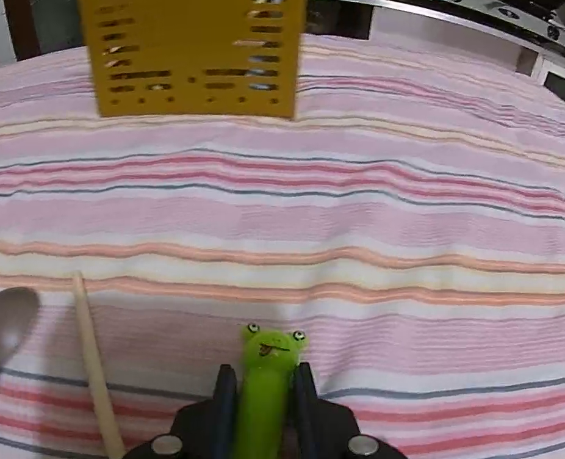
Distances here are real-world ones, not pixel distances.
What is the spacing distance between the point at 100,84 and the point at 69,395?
22.3cm

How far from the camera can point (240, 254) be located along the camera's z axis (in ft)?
0.53

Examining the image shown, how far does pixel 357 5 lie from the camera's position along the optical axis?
910 millimetres

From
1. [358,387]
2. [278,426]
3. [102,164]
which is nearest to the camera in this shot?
[278,426]

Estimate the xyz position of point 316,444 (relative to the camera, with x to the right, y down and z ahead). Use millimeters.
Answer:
(8, 47, 74)

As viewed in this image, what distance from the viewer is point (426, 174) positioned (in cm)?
21.5

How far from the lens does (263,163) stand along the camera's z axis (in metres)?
0.21

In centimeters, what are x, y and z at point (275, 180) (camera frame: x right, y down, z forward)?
(-0.4, -2.6, 19.9)

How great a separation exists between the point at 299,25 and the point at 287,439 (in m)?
0.23

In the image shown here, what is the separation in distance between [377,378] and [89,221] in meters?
0.15

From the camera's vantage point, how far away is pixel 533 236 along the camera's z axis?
0.18 m

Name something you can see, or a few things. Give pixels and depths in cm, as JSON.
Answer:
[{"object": "yellow slotted plastic utensil holder", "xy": [194, 28], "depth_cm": 21.8}, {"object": "pink striped cloth-covered counter", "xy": [384, 193], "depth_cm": 19.7}]

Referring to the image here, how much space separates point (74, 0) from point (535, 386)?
1838 millimetres

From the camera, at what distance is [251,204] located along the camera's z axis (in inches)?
7.31

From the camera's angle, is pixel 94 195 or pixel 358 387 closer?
pixel 358 387

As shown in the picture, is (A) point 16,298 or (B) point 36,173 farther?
(B) point 36,173

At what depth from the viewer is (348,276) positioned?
156 millimetres

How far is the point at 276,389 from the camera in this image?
10.4 cm
